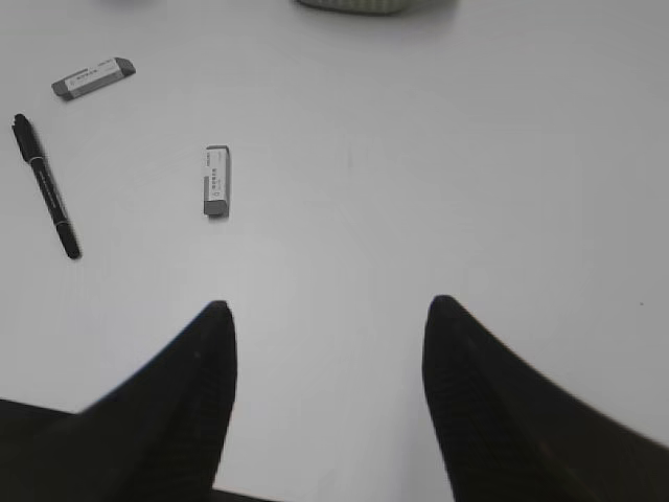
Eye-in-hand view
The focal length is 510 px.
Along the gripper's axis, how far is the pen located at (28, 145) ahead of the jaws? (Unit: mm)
around 287 mm
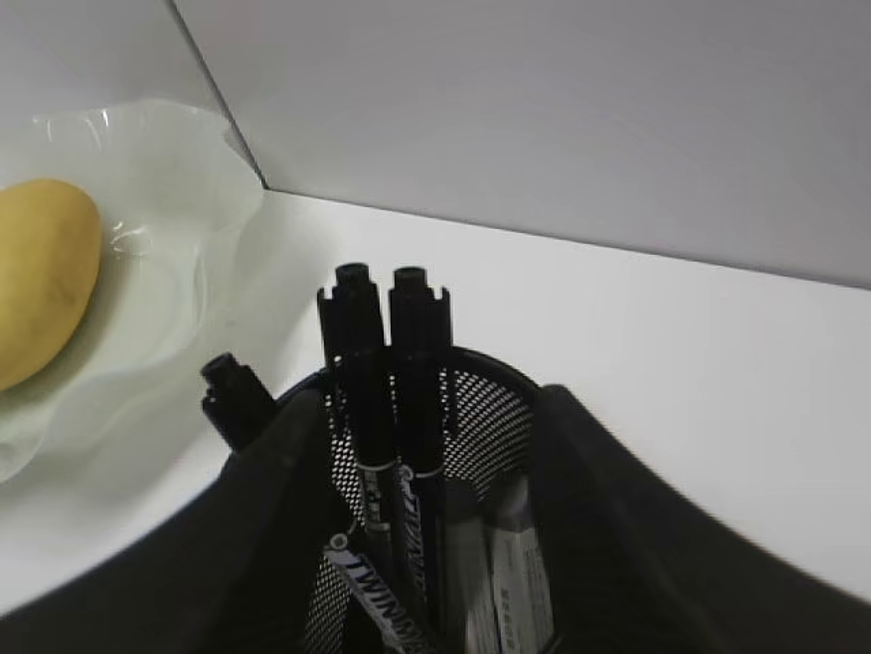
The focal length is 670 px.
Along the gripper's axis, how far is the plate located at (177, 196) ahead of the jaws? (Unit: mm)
around 233 mm
